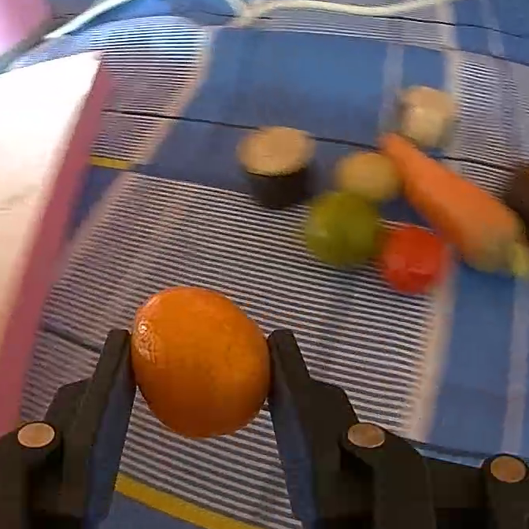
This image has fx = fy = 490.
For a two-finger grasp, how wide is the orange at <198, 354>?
3.1 cm
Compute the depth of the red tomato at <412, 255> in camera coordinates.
18.1 cm
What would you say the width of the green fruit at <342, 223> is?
3.2 cm
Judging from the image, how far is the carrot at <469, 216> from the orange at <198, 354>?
14.2 cm
